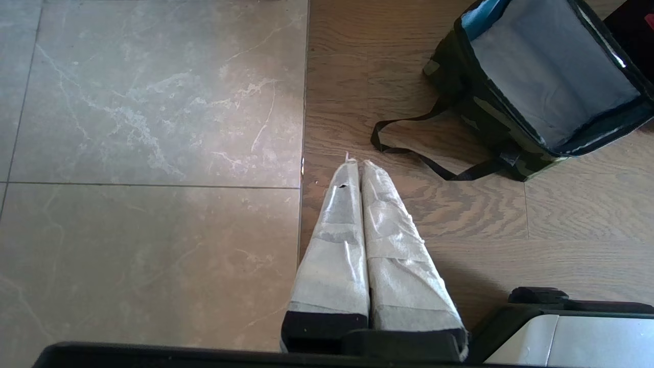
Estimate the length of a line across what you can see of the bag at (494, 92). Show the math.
Physical span ≈ 26.8 cm
Edges: (448, 34), (552, 165)
Apparent span = sqrt((552 - 448)^2 + (165 - 34)^2) = 167 px
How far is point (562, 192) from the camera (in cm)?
64.0
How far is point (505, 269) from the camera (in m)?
0.620
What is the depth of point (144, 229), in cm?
65.9
